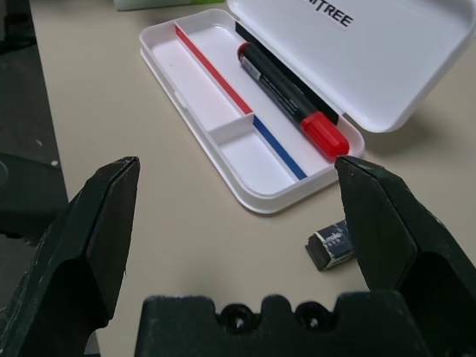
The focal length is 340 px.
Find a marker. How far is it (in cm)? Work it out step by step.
Location: (296, 106)
Endpoints: (282, 110), (301, 92)
Size in pixels = sqrt((301 - 282)^2 + (110 - 92)^2) = 26 px
Actual size ≈ 1.8 cm
Depth = focal length * actual size / size in pixels = 340 * 1.8 / 26 = 23.5 cm
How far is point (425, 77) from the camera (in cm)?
18.5
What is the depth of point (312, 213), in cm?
19.3
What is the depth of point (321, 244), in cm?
16.9
